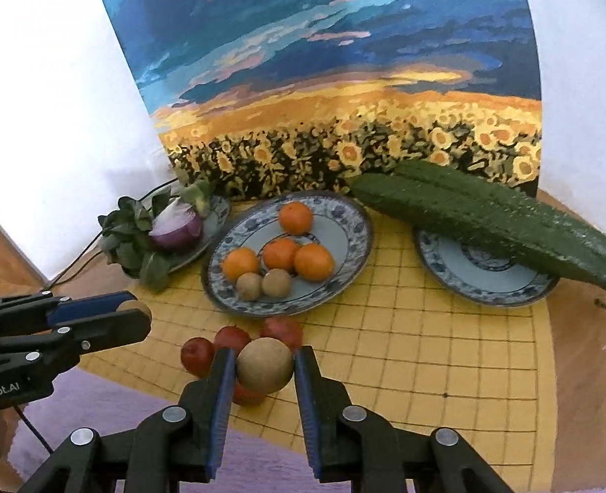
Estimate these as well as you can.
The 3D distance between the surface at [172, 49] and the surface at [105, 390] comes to 41 centimeters.
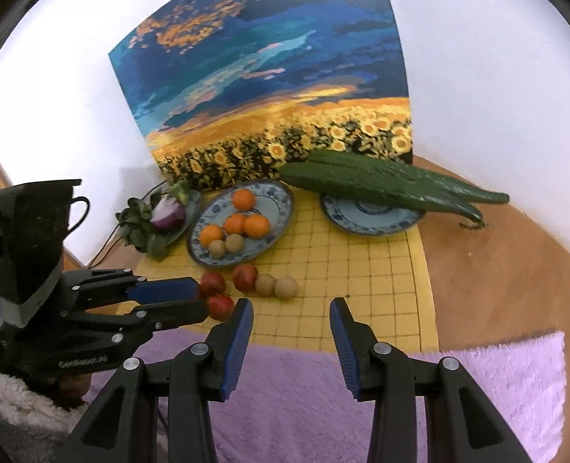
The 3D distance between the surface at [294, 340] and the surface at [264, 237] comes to 14 centimeters.
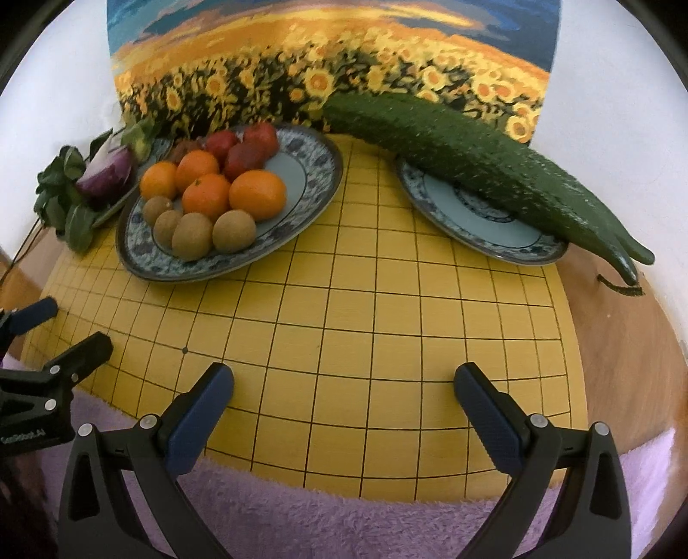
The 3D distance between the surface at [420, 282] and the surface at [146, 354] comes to 16 centimeters.
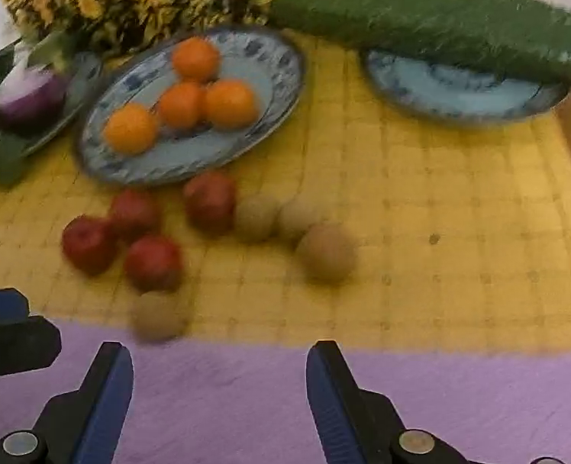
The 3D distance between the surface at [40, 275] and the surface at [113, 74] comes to 18 centimeters.
